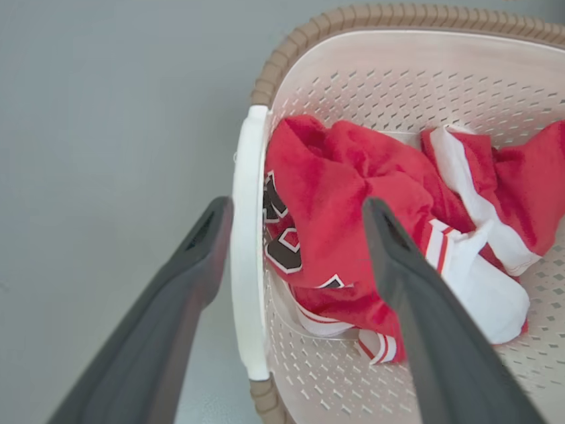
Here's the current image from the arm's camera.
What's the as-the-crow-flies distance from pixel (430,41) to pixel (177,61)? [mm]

~189 mm.

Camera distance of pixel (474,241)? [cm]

~20.3 cm.

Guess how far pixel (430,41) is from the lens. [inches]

~6.8 in.

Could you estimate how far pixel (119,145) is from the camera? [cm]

~25.3 cm.

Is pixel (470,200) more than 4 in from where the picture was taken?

Yes.

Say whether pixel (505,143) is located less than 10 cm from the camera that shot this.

No.

